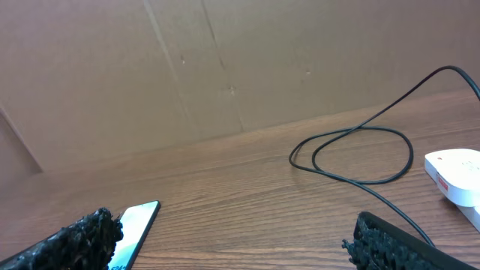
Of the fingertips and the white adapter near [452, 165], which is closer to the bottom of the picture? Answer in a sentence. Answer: The fingertips are closer to the bottom edge than the white adapter near [452, 165].
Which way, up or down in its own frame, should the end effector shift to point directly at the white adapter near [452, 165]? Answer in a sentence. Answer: It's down.
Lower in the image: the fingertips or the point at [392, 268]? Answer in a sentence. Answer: In the image, the point at [392, 268] appears lower than the fingertips.
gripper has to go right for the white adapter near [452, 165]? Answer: Yes.
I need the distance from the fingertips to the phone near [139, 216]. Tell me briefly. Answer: 41.2 centimeters.
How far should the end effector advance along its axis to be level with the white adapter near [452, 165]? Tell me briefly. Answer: 17.2 centimeters ahead.
